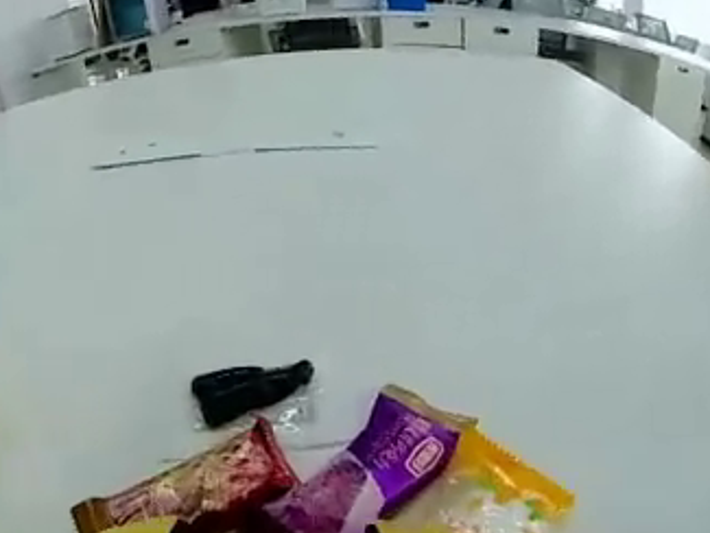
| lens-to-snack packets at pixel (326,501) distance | 0.132 meters |
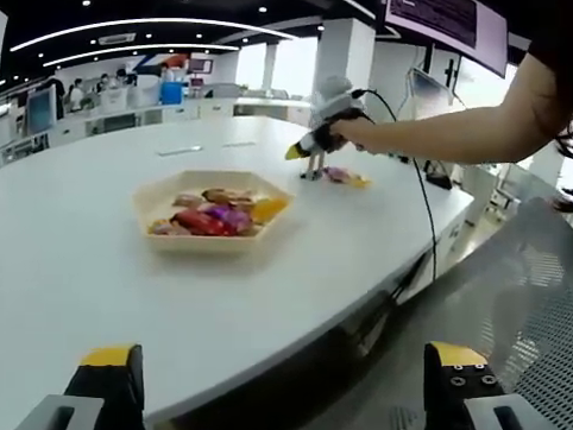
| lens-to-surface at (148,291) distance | 0.202 meters |
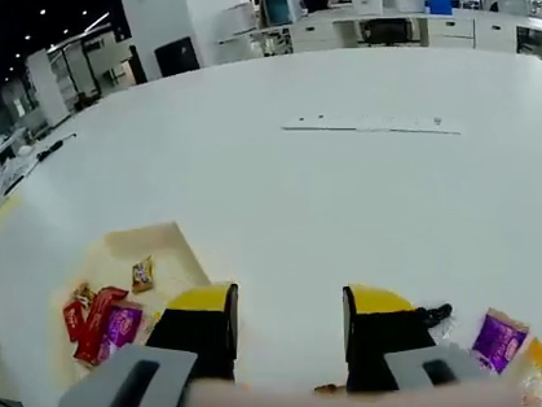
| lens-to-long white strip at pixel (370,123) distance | 0.395 meters |
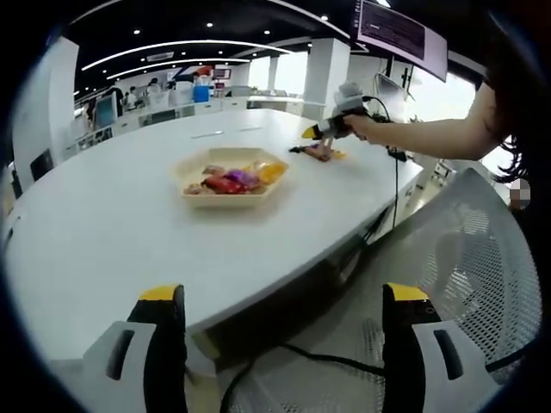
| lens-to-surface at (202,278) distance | 0.166 meters |
